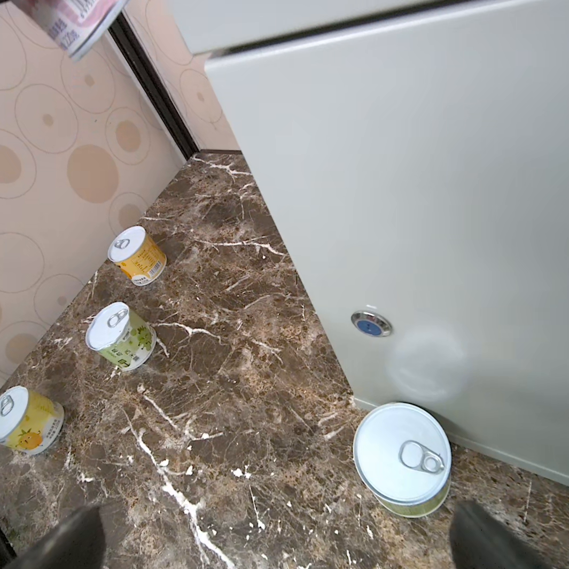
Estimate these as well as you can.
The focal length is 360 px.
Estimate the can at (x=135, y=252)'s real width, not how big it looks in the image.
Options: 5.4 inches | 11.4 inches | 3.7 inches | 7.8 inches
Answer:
3.7 inches
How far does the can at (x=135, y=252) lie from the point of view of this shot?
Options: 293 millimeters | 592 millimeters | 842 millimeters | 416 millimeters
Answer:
592 millimeters
